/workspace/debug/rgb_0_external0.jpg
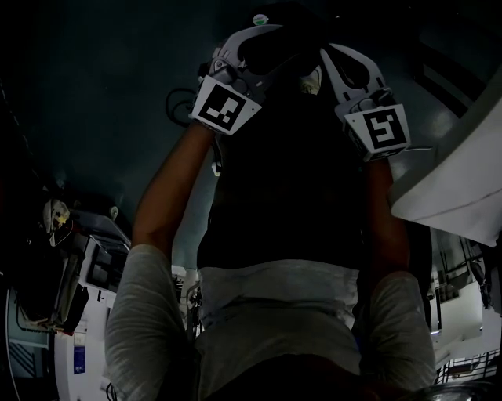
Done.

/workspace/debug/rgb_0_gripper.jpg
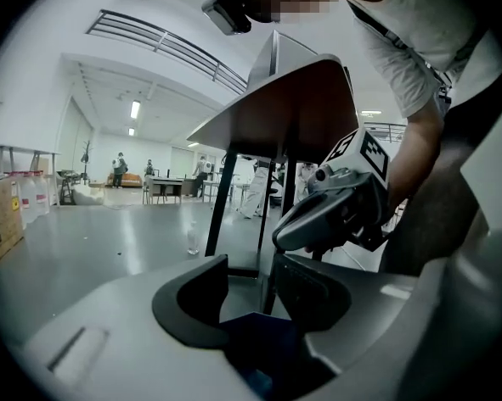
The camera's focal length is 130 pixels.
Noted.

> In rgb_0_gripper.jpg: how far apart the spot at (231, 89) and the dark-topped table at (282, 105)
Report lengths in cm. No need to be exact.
394 centimeters
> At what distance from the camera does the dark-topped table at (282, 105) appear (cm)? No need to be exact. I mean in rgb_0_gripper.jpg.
25 centimeters
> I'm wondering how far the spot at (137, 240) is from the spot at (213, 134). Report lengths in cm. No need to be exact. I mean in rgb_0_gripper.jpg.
109 centimeters
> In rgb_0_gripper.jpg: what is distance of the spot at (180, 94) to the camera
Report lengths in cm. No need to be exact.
228 centimeters
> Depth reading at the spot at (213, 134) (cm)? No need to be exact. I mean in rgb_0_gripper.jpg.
48 centimeters
